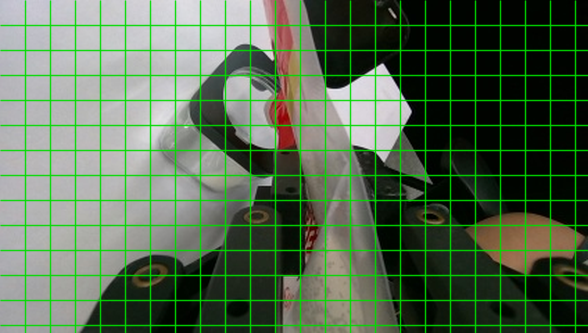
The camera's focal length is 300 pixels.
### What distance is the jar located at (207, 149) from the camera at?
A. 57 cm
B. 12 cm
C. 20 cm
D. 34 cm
C. 20 cm

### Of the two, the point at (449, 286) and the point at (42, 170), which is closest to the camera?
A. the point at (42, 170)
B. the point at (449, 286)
B. the point at (449, 286)

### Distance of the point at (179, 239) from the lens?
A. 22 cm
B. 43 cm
A. 22 cm

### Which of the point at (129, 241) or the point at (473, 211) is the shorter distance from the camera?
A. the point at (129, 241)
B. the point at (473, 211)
A. the point at (129, 241)

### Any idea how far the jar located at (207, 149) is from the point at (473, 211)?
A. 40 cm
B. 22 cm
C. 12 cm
A. 40 cm

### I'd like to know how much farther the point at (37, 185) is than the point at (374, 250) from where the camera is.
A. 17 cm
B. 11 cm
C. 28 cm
B. 11 cm

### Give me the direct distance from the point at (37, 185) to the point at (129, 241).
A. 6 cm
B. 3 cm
A. 6 cm

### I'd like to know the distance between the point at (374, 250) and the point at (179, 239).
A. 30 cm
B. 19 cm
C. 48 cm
B. 19 cm

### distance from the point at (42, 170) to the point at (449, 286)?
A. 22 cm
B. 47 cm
A. 22 cm

